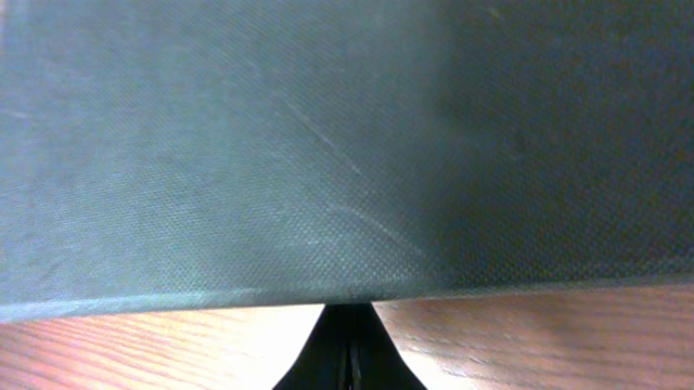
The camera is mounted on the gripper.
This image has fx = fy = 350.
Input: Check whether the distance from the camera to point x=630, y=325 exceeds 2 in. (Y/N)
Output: Y.
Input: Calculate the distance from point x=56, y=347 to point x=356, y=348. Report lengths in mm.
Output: Approximately 194 mm.
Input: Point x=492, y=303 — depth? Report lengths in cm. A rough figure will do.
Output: That's 13 cm.
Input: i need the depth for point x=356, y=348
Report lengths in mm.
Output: Somewhere near 75 mm.
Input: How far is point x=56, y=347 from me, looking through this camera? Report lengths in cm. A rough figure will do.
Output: I'd say 18 cm.
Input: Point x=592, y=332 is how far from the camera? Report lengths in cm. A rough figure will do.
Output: Approximately 12 cm.
